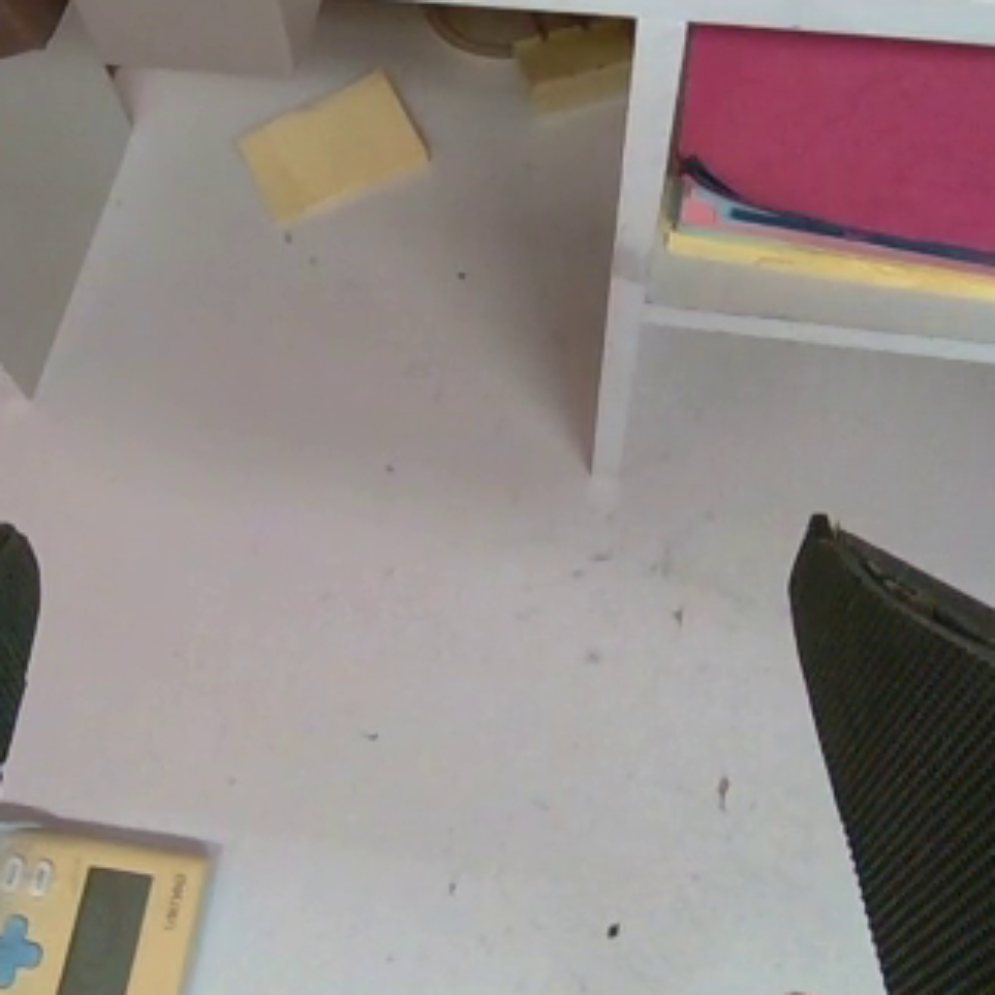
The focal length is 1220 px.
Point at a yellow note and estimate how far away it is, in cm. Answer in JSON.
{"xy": [339, 147], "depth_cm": 55.1}
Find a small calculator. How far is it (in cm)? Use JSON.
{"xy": [69, 968], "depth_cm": 38.9}
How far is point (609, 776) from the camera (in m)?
0.417
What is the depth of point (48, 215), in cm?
49.9
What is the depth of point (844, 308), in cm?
35.0
